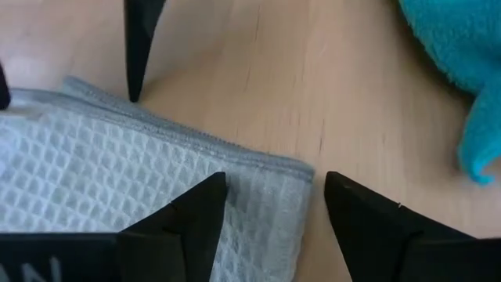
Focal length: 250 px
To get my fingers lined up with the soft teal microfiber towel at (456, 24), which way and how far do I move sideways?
right by 78 millimetres

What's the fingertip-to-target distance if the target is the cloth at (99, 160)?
90 millimetres

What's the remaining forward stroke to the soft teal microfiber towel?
23 millimetres

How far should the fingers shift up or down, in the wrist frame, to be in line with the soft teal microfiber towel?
up by 67 millimetres

